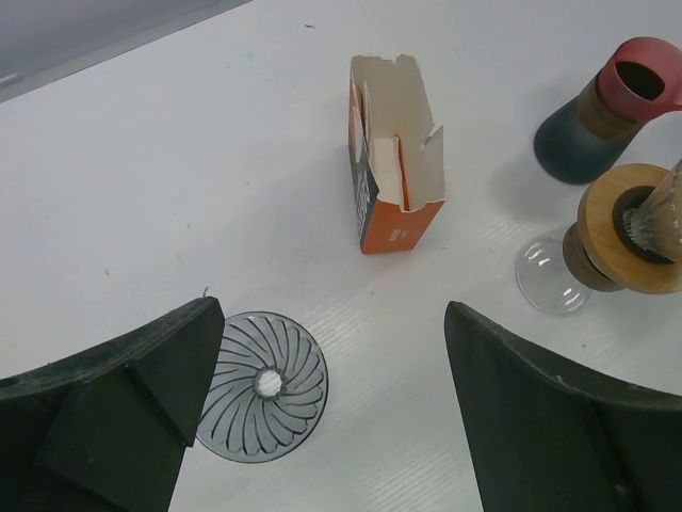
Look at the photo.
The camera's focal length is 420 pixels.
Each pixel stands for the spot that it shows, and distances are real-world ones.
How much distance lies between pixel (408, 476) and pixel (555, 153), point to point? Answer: Approximately 36 cm
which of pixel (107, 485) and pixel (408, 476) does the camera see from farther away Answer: Pixel (408, 476)
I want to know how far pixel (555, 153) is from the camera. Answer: Approximately 45 cm
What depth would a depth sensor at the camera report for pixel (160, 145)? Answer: Approximately 46 cm
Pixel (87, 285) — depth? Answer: Approximately 41 cm
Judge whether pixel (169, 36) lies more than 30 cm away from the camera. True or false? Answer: True
